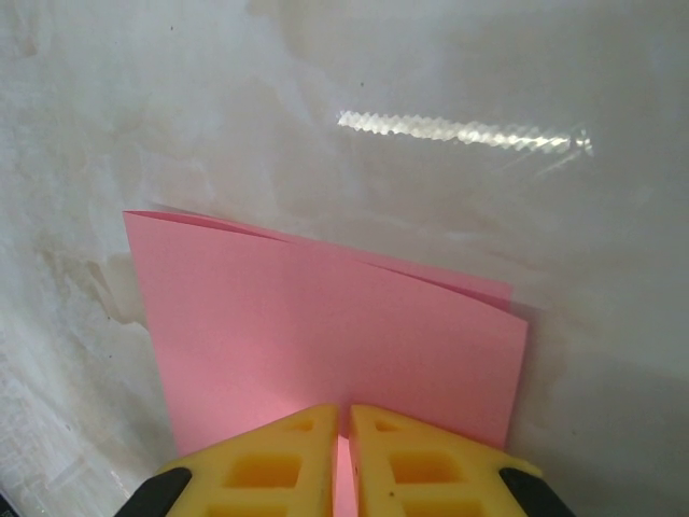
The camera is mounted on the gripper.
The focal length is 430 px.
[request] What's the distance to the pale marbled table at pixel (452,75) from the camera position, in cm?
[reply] about 6.1 cm
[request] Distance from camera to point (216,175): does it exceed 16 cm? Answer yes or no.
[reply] no
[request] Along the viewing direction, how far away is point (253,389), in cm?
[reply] about 11.0 cm
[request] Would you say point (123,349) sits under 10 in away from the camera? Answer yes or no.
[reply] yes
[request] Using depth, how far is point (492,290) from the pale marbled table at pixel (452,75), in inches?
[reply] about 1.3 in
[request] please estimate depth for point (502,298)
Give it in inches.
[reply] about 2.6 in
